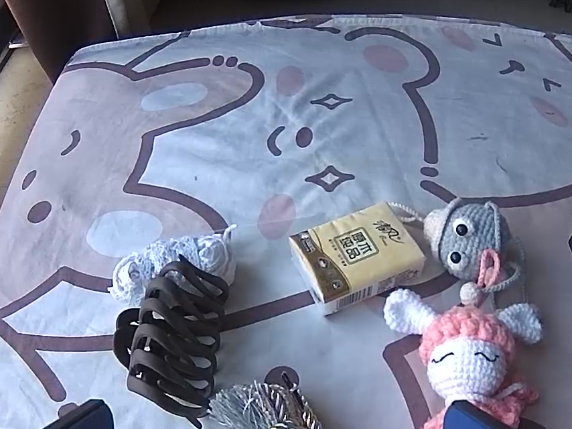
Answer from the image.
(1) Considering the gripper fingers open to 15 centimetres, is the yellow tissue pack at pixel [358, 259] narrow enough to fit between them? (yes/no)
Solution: yes
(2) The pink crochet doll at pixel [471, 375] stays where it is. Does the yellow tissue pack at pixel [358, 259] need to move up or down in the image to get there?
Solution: down
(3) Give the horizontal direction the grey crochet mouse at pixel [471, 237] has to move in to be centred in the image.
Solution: left
